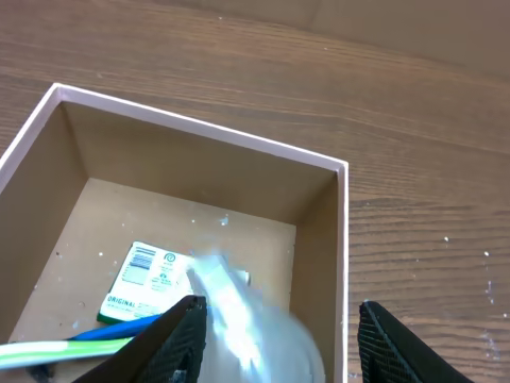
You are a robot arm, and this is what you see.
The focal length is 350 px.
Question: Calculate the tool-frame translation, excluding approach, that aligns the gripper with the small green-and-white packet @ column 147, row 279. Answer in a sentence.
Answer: To line the gripper up with the small green-and-white packet @ column 147, row 279 in its own frame, it should move 8.7 centimetres left and 7.9 centimetres down.

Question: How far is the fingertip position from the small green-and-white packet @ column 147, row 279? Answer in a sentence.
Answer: Distance from the claw tips to the small green-and-white packet @ column 147, row 279 is estimated at 16.0 centimetres.

